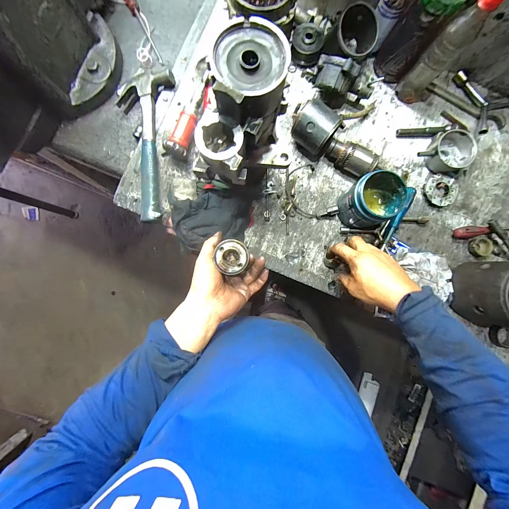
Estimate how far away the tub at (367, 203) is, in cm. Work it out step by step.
Opposite edges: (344, 226), (399, 176)
True size across the line of sight: about 14.7 cm
Size in pixels = sqrt((399 - 344)^2 + (226 - 176)^2) = 74 px
Focal length: about 220 px
Depth = focal length * true size / size in pixels = 220 * 14.7 / 74 = 43.7 cm
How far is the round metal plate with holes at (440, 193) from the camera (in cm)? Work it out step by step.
Opposite edges: (422, 191), (458, 191)
True size across the line of sight: about 7.9 cm
Size in pixels = 458 - 422 = 36 px
Depth = focal length * true size / size in pixels = 220 * 7.9 / 36 = 48.3 cm
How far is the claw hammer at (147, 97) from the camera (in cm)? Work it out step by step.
Opposite edges: (157, 70), (142, 221)
True size across the line of sight: about 32.0 cm
Size in pixels = sqrt((157 - 142)^2 + (221 - 70)^2) = 152 px
Depth = focal length * true size / size in pixels = 220 * 32.0 / 152 = 46.3 cm
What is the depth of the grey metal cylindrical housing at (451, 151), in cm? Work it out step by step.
Opposite edges: (418, 152), (477, 152)
True size across the line of sight: about 12.8 cm
Size in pixels = 477 - 418 = 59 px
Depth = focal length * true size / size in pixels = 220 * 12.8 / 59 = 47.7 cm
